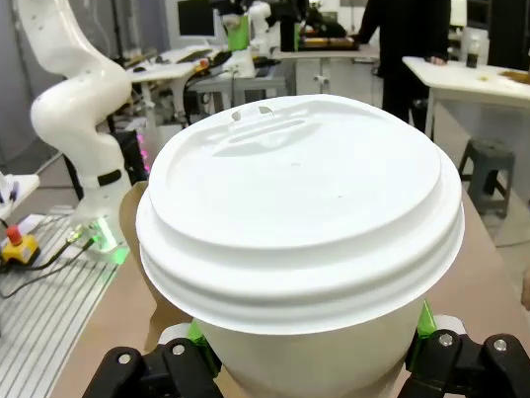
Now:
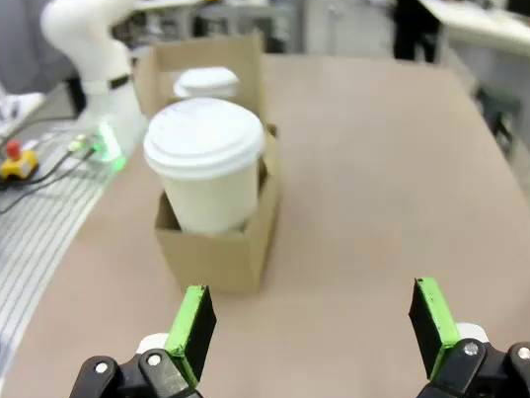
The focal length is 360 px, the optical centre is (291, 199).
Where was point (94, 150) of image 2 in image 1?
[93, 241]
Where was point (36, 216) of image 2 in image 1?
[38, 303]
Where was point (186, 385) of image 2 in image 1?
on the gripper
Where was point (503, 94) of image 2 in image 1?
[494, 149]
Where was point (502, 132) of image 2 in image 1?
[499, 189]
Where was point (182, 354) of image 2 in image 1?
on the gripper
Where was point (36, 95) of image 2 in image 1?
[33, 177]
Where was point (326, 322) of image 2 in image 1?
out of view
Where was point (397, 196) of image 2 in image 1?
hidden
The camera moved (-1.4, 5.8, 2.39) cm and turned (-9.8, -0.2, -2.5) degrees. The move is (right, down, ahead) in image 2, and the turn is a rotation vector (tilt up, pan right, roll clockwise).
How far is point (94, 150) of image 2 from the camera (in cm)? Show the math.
Same point in image 1: (93, 241)
Lens distortion: too large to triangulate
Estimated depth ~ 72.3 cm
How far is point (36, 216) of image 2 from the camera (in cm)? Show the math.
Same point in image 1: (38, 303)
Lens distortion: too large to triangulate
Estimated depth ~ 63.4 cm
